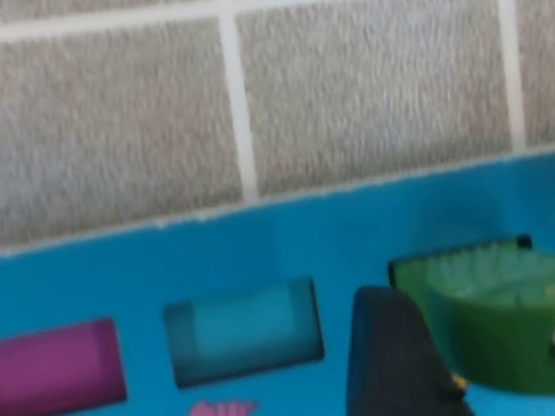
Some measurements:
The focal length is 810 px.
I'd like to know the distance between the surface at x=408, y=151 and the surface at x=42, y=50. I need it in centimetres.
6.8 centimeters
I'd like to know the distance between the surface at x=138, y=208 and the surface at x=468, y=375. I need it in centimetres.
6.2 centimeters
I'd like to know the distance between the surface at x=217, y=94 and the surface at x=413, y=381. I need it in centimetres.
7.5 centimeters
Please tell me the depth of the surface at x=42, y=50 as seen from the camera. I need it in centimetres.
14.0 centimeters
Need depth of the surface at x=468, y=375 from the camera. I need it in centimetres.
11.5 centimeters
